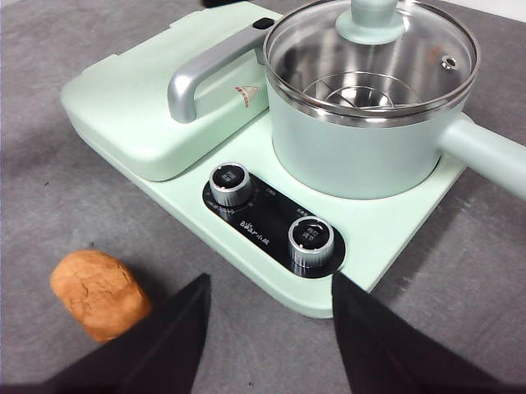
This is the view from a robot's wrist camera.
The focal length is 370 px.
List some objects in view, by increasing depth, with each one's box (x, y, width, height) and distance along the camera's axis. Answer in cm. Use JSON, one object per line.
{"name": "light green electric cooker", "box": [62, 0, 464, 318], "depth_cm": 27.3}
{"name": "light green pot", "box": [267, 80, 259, 119], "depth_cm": 27.4}
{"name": "orange bread roll", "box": [50, 250, 101, 92], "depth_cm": 28.1}

